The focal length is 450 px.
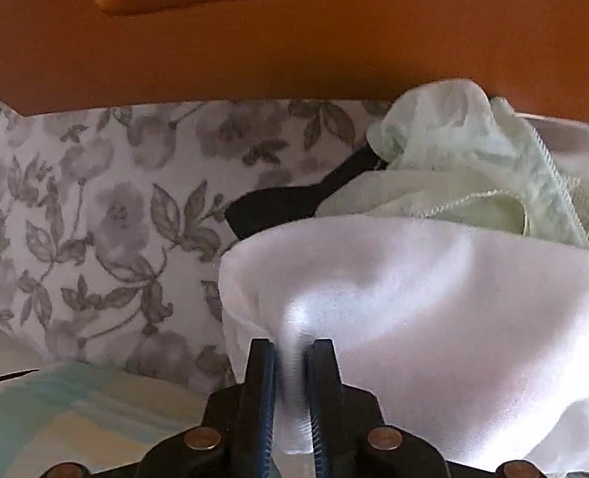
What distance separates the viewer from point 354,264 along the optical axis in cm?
13.2

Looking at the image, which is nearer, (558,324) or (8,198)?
(558,324)

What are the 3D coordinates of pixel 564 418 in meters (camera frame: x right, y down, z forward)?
(0.087, 0.058, 0.115)

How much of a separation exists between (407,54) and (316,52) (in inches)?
1.32

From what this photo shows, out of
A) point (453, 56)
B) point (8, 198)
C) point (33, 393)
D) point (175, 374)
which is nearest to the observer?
point (453, 56)

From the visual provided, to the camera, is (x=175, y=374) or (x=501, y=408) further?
(x=175, y=374)

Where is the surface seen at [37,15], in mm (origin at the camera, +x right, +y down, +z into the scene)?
(-109, -95, 149)

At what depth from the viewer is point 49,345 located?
0.328 meters

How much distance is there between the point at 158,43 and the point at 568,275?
0.170m

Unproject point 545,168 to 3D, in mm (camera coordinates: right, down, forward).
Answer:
(75, -21, 117)

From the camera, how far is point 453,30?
126mm

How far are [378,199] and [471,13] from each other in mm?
68

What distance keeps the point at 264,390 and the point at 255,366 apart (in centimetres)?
1.1

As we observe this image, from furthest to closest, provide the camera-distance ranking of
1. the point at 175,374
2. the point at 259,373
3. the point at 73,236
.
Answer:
the point at 73,236 > the point at 175,374 > the point at 259,373

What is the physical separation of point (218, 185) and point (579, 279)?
26.7 centimetres

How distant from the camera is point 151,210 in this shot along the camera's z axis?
34.1 cm

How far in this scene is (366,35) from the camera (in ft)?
0.453

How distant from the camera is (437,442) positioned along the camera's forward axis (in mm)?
113

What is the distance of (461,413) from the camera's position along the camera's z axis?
113mm

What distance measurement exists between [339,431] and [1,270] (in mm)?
420

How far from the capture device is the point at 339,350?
0.417 ft

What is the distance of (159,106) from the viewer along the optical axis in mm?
376

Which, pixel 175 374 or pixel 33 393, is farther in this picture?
pixel 175 374
